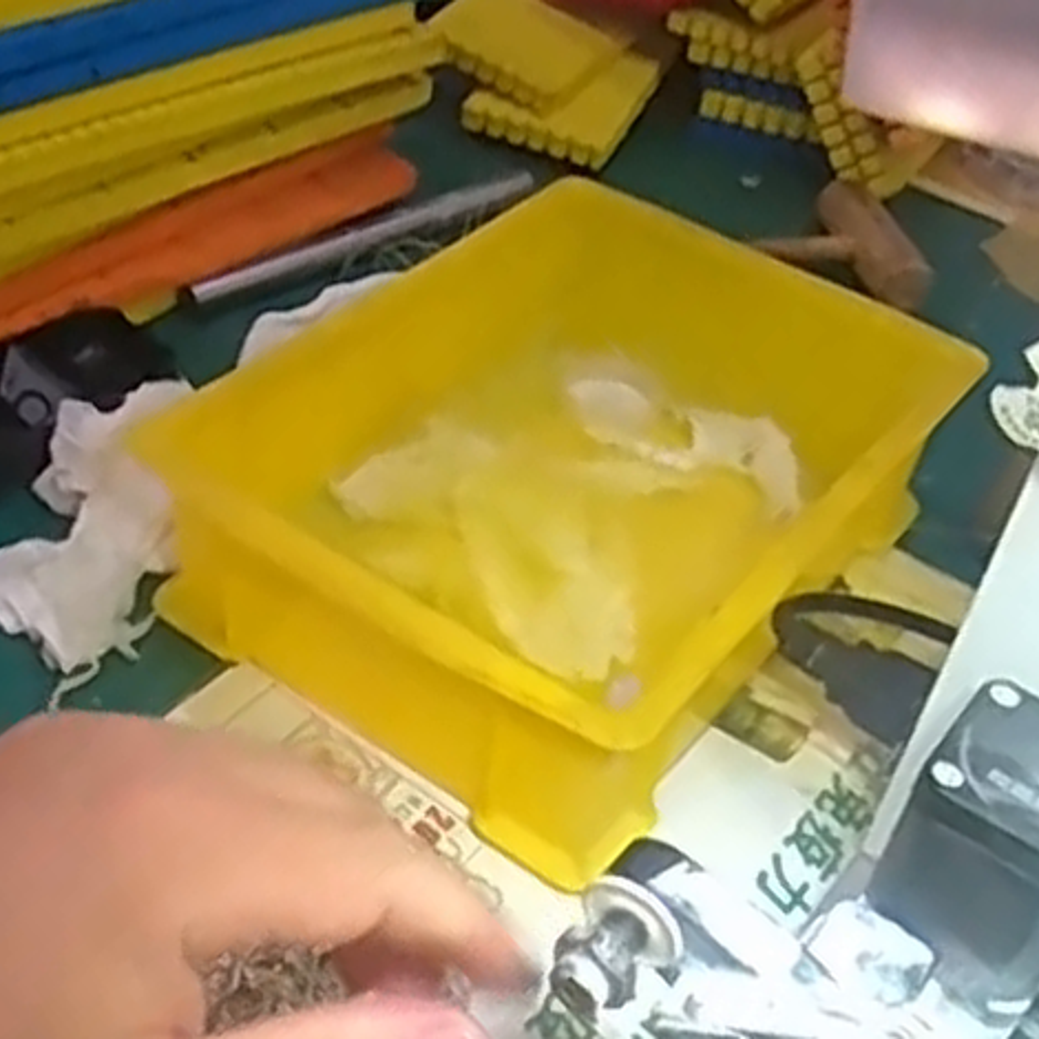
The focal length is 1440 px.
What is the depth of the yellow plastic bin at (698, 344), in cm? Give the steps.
Edge pixels: (141, 423), (662, 782)
Real size: about 20.9 cm
Apparent size = sqrt((662 - 141)^2 + (782 - 423)^2) = 633 px
Depth = focal length * real size / apparent size = 1440 * 20.9 / 633 = 47.5 cm
